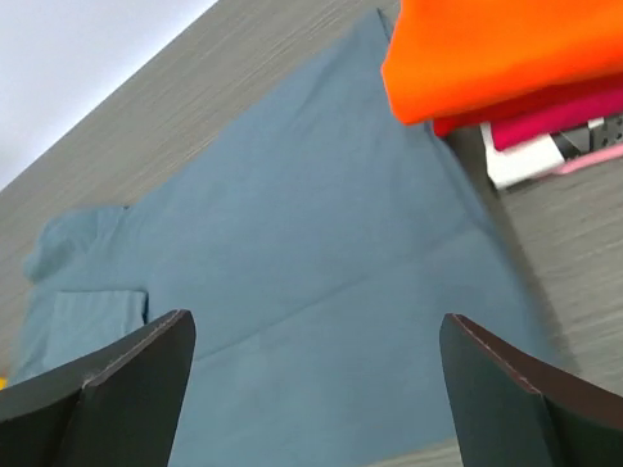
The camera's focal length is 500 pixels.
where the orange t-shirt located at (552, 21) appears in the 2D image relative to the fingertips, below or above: above
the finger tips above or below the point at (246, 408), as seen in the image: above
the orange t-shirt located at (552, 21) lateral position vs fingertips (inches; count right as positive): 4.5
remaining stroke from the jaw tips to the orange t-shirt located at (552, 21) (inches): 6.5
